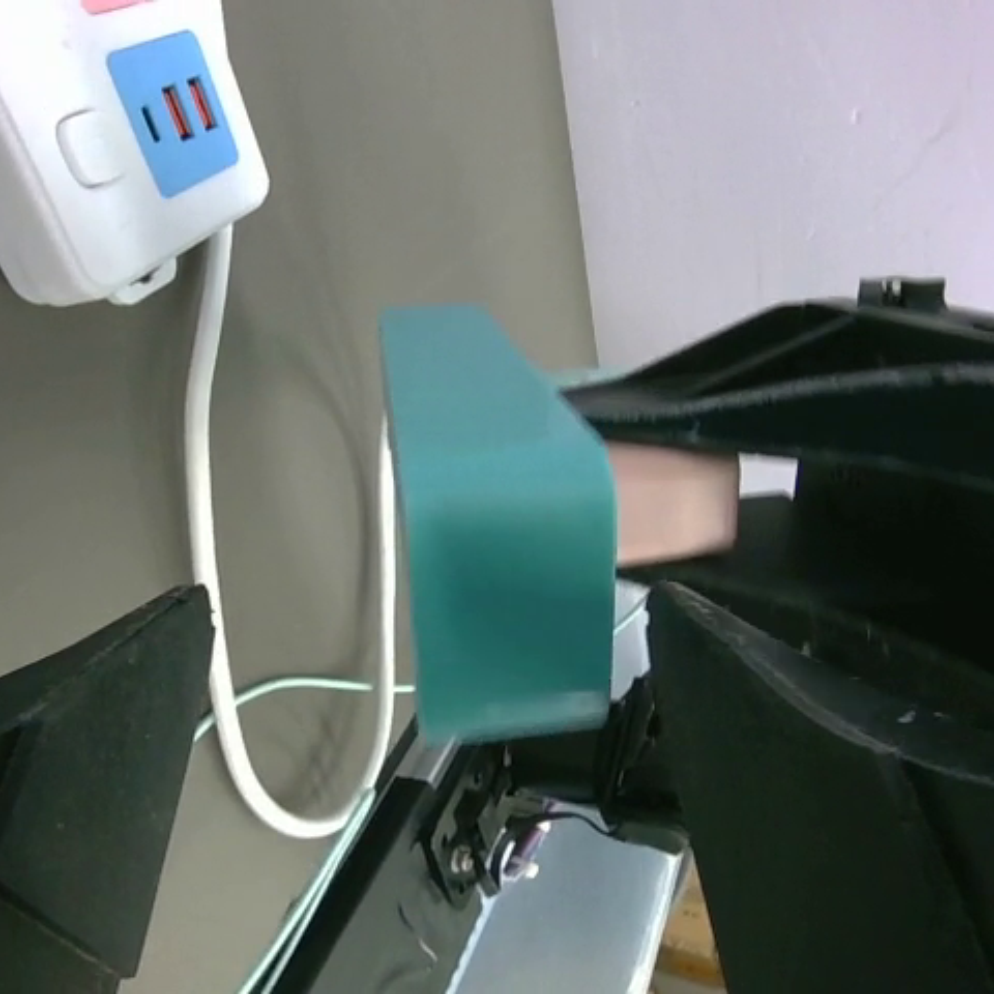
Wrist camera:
How far do I shift left or right to line up with the teal rectangular plastic socket block near (504, 477)? A rough figure will do.
Right by 0.01 metres.
